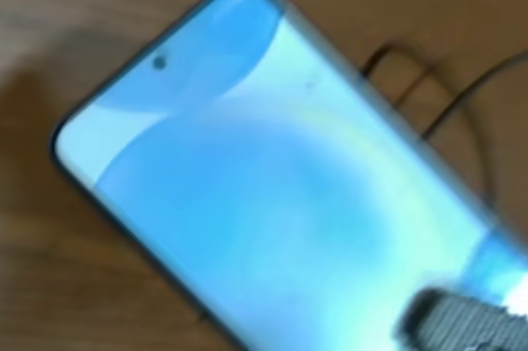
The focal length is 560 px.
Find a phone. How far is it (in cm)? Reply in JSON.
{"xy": [246, 159], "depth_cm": 14.4}
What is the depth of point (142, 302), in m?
0.247
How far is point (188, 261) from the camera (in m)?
0.138
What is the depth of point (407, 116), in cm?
36.4
